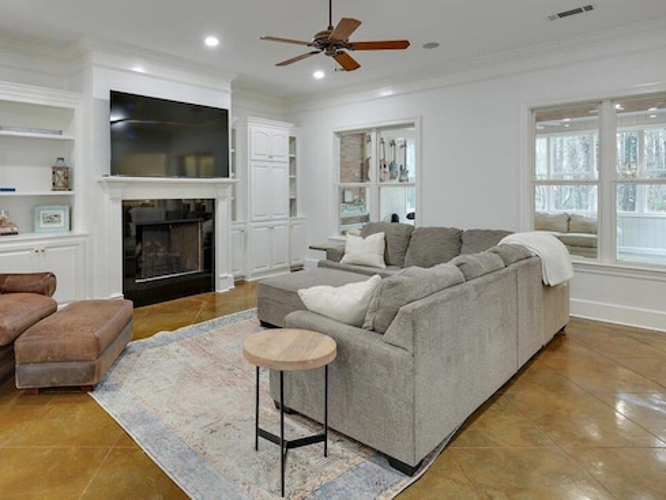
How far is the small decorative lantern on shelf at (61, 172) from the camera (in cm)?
479.3
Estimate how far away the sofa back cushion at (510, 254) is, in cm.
311.3
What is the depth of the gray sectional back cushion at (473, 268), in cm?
267.2
